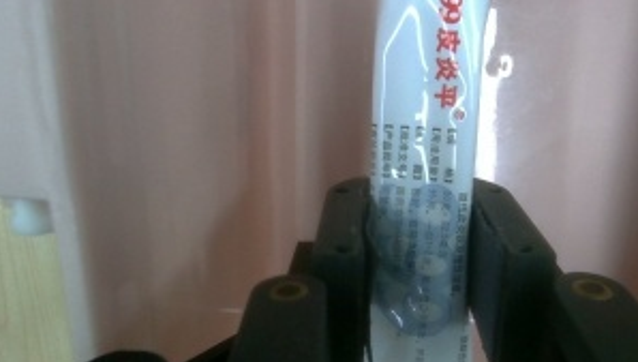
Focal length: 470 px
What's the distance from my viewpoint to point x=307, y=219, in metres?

Somewhere near 0.193 metres.

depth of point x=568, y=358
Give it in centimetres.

Point x=568, y=358 sits about 5.7 centimetres away.

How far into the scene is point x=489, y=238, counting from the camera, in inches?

Somewhere near 3.1 inches.

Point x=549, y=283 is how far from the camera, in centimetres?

About 6.8 centimetres from the camera.

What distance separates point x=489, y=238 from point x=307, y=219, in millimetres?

Straight line: 120 millimetres.

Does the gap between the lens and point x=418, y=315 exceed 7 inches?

No

